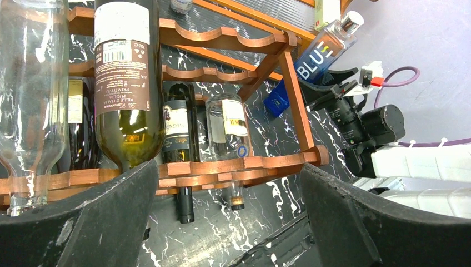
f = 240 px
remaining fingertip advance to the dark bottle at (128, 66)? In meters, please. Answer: Approx. 0.132 m.
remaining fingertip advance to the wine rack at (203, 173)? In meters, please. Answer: Approx. 0.076 m.
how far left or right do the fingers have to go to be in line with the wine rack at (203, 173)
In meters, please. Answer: From here, 0.033 m to the left.
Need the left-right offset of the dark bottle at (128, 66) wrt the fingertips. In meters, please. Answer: Just about 0.105 m to the left.
